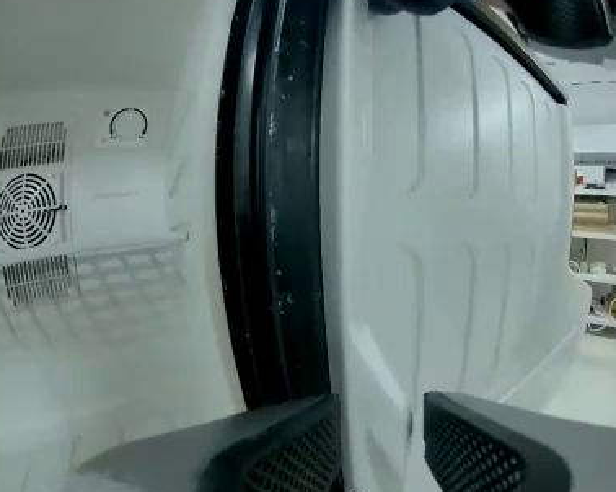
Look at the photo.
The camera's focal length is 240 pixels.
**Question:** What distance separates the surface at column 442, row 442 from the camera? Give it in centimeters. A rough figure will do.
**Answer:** Approximately 7 centimeters.

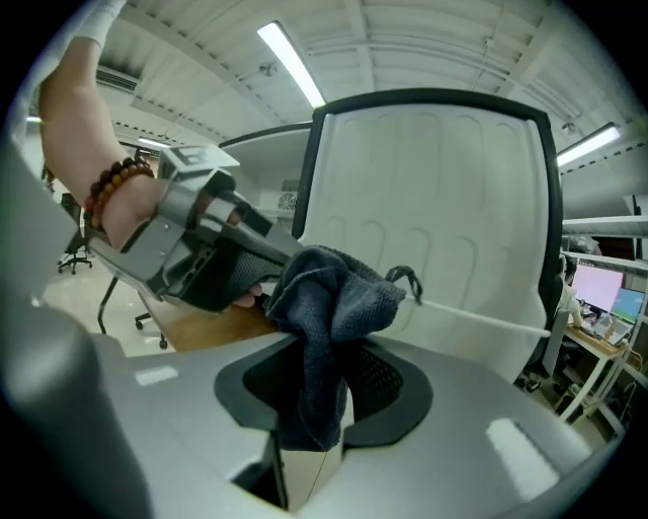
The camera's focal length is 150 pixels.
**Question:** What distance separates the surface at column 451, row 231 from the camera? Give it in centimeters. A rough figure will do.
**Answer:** Approximately 16 centimeters.

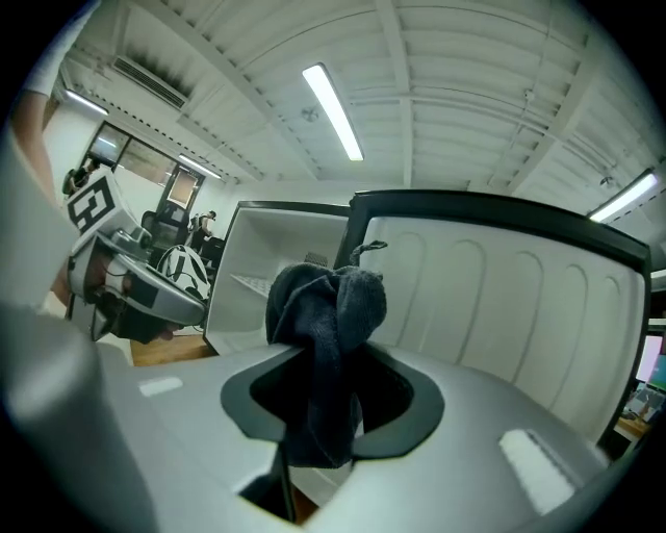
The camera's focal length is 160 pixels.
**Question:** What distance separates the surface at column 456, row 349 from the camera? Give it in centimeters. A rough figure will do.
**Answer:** Approximately 11 centimeters.

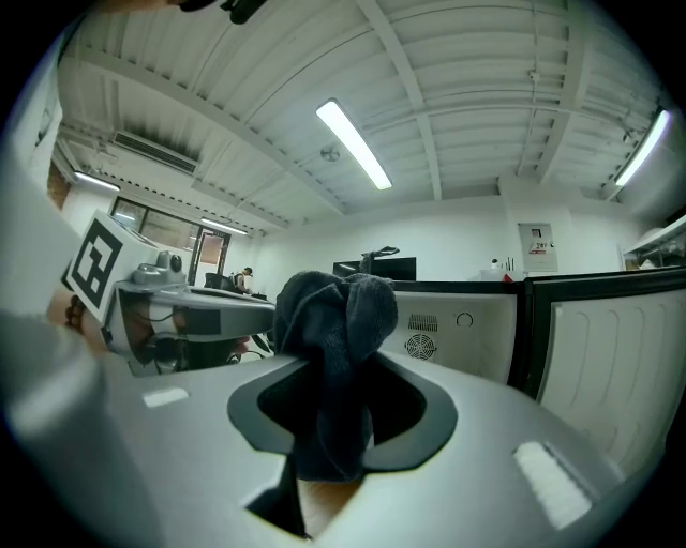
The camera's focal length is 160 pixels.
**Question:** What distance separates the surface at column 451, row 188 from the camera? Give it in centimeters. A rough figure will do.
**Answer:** Approximately 209 centimeters.

